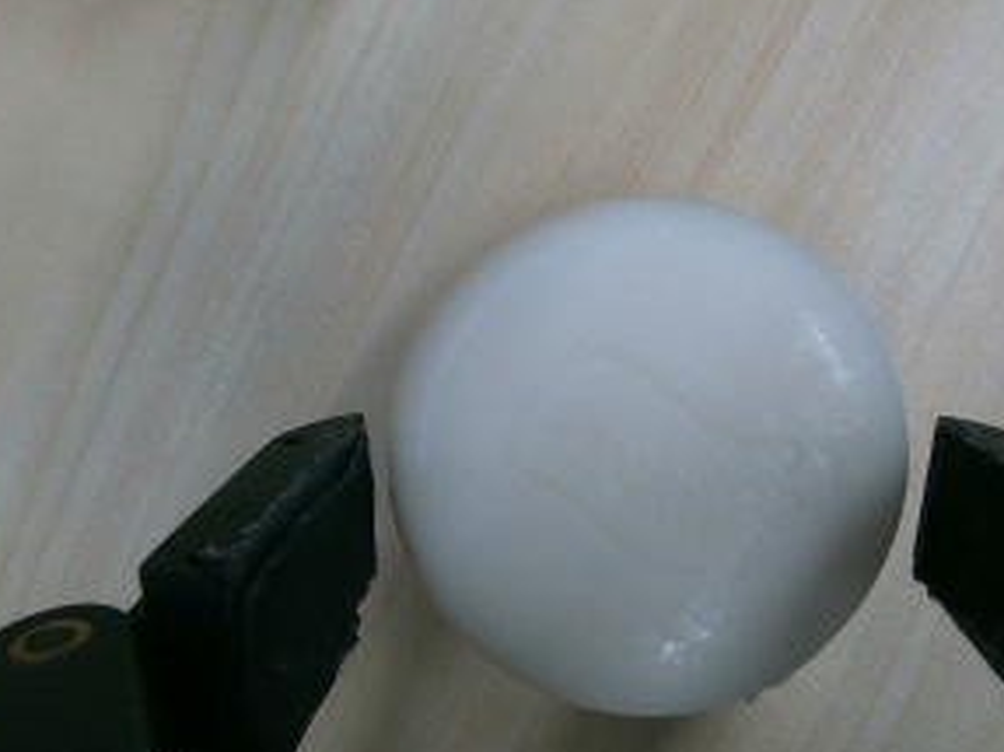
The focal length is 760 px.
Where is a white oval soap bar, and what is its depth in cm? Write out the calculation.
Pixel: (648, 435)
Edges: (468, 636), (832, 273)
Size in the image = √((832 - 468)² + (636 - 273)²) = 514 px
Real size ≈ 6.3 cm
Distance from the camera = focal length × real size / size in the image = 760 × 6.3 / 514 = 9.3 cm
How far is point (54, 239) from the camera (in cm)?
11.9
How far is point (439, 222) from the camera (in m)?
0.121
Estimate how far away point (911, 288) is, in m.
0.124
